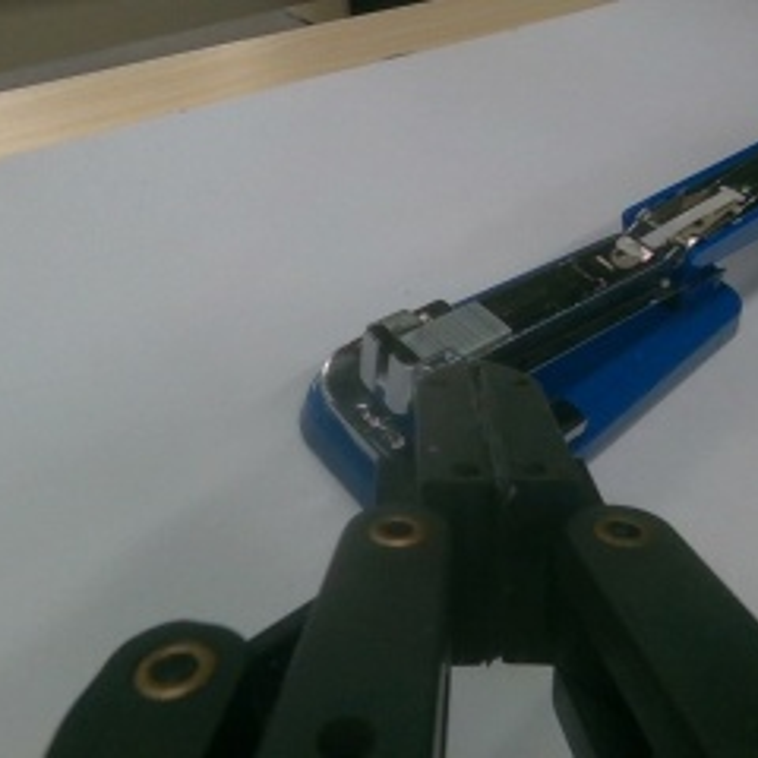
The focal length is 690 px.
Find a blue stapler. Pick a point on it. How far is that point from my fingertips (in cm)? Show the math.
Where the fingertips would meet: at (463, 425), depth ~ 11.4 cm
Blue stapler: at (614, 317), depth ~ 17.7 cm
Forward = object depth - fingertip depth = 17.7 - 11.4 = 6.3 cm
Right of the fingertips ~ 4.4 cm
Down from the fingertips ~ -2.4 cm
Distance = sqrt(forward**2 + right**2 + down**2) = sqrt(6.3**2 + 4.4**2 + (-2.4)**2) = 8.1 cm
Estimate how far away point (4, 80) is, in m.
1.23
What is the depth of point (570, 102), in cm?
31.4
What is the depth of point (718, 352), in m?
0.20
